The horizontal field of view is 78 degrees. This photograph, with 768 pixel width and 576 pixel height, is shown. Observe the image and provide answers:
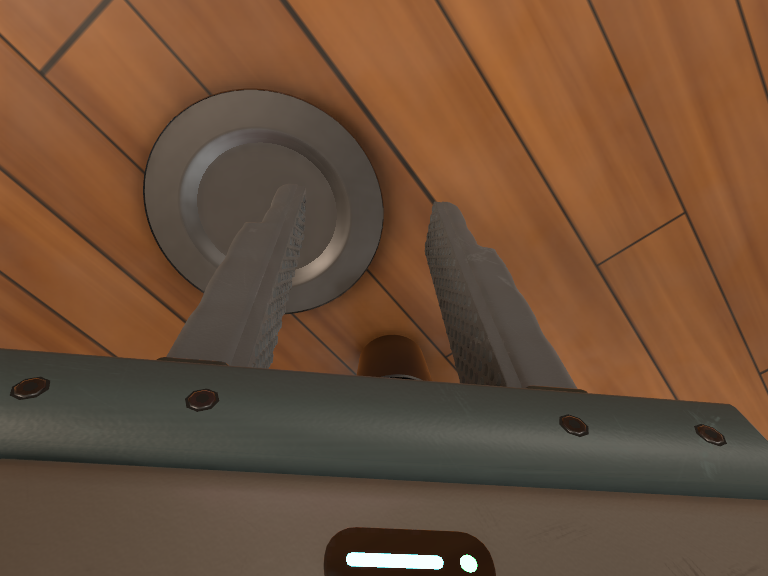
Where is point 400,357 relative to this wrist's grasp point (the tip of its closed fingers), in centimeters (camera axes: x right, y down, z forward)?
(1.8, 7.4, 9.6)

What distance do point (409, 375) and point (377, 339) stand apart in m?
0.049

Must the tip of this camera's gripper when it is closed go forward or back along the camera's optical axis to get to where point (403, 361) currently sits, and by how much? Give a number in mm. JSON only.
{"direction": "forward", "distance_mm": 93}

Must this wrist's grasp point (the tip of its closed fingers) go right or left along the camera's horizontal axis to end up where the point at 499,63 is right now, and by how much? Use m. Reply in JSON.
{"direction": "right", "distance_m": 0.068}

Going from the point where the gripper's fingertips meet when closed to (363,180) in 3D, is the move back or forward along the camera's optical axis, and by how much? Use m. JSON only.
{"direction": "forward", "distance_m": 0.060}

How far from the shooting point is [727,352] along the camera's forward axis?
35.2cm

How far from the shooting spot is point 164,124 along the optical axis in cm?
25.6

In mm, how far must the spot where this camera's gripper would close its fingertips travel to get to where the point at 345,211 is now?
73

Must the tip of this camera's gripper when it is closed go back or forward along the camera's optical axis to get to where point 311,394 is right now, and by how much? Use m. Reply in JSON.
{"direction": "back", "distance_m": 0.131}

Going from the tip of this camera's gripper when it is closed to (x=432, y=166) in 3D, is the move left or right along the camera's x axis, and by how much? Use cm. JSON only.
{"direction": "right", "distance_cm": 3.5}

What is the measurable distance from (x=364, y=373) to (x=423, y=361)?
0.042m

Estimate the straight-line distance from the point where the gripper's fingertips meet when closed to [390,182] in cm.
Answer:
7.9

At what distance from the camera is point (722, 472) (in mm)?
72

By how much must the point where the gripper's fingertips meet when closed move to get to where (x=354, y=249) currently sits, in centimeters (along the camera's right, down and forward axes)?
(-1.1, 0.6, 8.0)

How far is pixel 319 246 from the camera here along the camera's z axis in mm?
290

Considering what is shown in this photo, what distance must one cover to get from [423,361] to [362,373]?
4.3cm

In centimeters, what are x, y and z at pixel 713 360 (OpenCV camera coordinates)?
(24.7, 5.4, 35.5)

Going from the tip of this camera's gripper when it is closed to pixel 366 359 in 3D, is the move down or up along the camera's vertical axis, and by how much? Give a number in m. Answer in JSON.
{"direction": "down", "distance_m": 0.077}

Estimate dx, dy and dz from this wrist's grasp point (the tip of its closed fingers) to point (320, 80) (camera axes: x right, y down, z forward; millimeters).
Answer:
(-26, -79, 42)

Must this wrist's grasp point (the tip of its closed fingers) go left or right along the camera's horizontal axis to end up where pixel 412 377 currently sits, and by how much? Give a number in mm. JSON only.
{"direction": "right", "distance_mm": 24}
